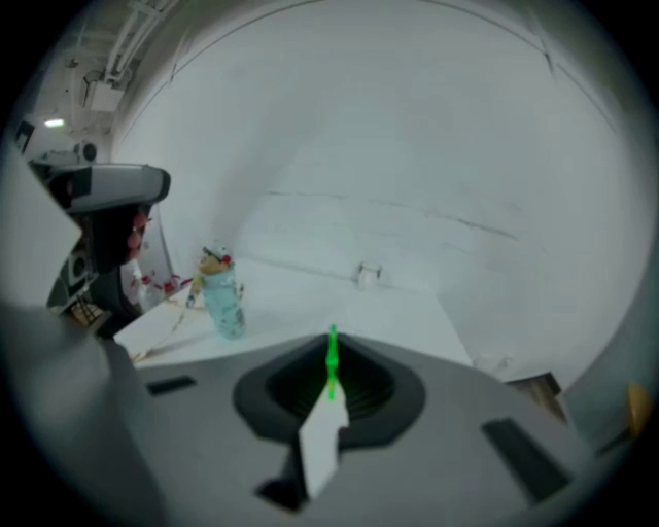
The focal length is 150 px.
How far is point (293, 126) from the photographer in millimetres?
463

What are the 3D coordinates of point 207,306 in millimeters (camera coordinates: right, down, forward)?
(-251, 97, 256)

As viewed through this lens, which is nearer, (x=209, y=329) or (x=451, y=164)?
(x=209, y=329)

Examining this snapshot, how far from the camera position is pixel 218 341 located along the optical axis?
28.6 centimetres

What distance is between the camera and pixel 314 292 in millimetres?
513

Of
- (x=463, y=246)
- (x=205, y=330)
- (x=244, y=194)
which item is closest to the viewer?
(x=205, y=330)

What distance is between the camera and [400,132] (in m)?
0.396

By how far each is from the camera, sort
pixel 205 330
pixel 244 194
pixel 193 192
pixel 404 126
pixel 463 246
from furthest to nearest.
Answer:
pixel 193 192
pixel 244 194
pixel 463 246
pixel 404 126
pixel 205 330

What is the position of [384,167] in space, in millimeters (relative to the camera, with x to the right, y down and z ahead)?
(172, -298, 451)

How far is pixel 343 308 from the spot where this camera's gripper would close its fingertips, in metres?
0.362

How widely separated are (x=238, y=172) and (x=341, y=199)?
49.0cm

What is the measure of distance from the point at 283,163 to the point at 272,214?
0.692 ft

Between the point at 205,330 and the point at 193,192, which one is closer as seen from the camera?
the point at 205,330

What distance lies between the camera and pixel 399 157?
428mm

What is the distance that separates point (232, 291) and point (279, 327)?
0.156 metres

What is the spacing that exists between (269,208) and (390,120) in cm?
55.6

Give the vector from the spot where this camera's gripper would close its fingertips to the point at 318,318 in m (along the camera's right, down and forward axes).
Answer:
(-0.029, 0.112, 0.298)

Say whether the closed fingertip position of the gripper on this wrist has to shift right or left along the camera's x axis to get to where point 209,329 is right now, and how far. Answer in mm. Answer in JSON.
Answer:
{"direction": "left", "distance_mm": 298}

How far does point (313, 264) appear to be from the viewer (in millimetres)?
638

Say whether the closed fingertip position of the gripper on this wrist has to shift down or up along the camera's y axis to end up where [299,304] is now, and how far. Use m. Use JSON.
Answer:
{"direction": "down", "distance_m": 0.086}

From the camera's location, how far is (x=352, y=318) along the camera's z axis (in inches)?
16.38

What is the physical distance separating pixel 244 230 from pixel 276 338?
1.816 ft

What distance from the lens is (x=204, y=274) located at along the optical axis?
23.2 cm

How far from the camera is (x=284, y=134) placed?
0.482m

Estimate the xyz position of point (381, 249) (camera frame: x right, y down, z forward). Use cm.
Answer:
(18.0, -3.2, 54.6)

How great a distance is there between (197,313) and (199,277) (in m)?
0.209
